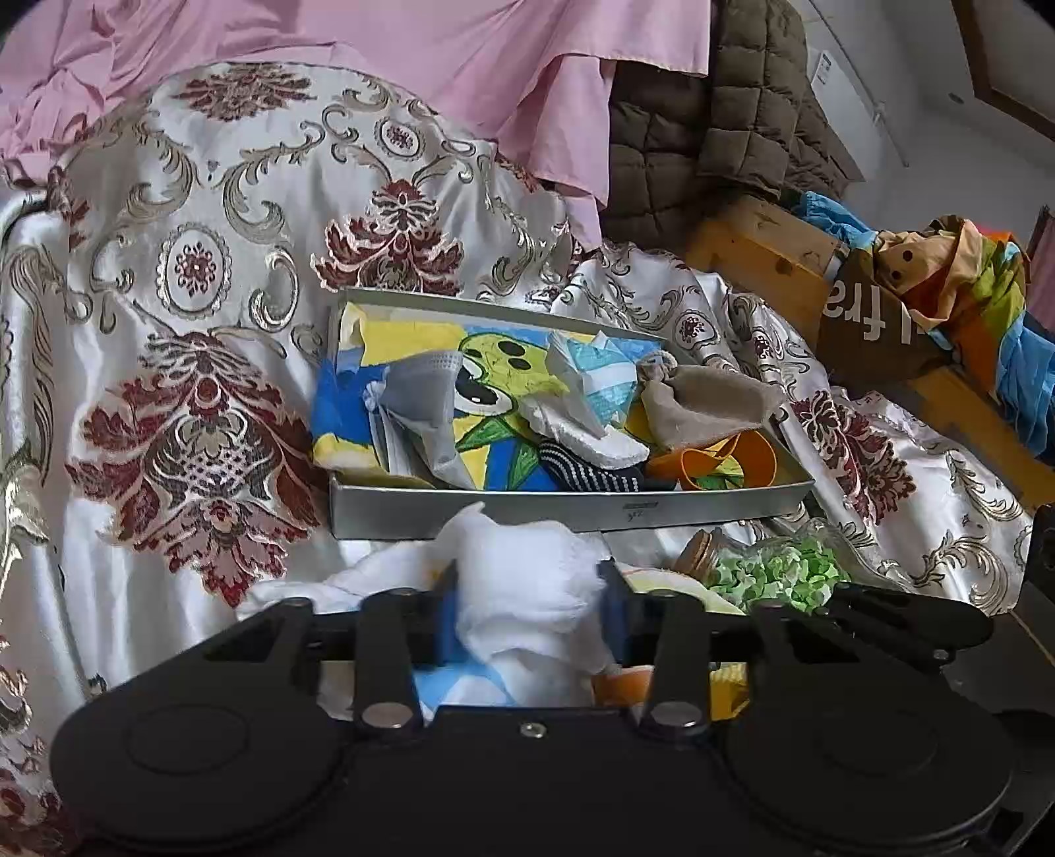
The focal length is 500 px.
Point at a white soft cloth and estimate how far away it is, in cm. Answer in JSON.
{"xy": [617, 450], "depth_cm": 32.0}
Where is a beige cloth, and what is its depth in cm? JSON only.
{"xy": [719, 406], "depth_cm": 37.8}
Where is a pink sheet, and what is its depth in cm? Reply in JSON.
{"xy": [521, 72], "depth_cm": 71.2}
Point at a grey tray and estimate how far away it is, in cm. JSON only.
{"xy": [361, 513], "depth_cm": 22.0}
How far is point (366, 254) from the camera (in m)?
0.423
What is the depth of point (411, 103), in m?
0.514
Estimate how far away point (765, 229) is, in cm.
67.3
